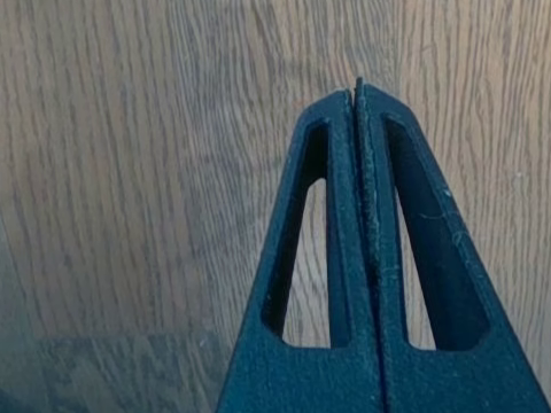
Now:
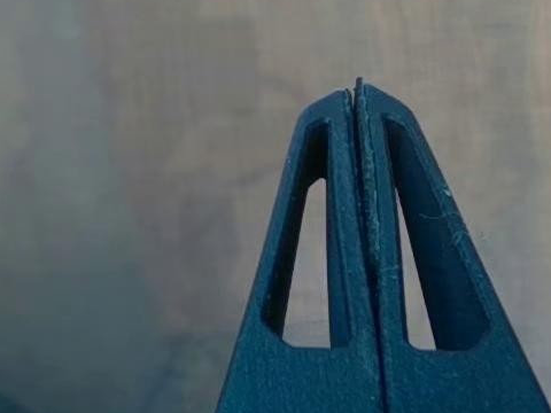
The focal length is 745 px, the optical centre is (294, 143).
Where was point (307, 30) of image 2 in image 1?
[179, 46]
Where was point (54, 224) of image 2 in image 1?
out of view
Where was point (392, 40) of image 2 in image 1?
[263, 60]
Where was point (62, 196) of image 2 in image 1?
out of view
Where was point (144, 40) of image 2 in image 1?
[17, 49]
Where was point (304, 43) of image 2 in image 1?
[176, 58]
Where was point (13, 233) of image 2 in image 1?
out of view
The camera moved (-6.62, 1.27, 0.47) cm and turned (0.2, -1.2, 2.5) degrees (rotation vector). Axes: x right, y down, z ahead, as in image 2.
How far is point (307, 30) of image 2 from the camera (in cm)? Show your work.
Same point in image 1: (179, 46)
Lens distortion: small
Corrected for the turn = (179, 46) rotated by (-0.2, 1.2, -2.5) degrees = (191, 54)
Parallax in x = 191 − 307 = -116 px
Pixels from centre = 191 − 294 = -103 px
Depth = (focal length × move right − pixels from centre × move ahead) / parallax = (745 × (-6.62) − (-103) × 0.47) / (-116) = (-4931.9 − (-48.41)) / (-116) = -4883.49 / (-116) = 42.1 cm
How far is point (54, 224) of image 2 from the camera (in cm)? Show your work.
Same point in image 1: out of view, so can't triangulate
Depth by eye ≈ 47.0 cm
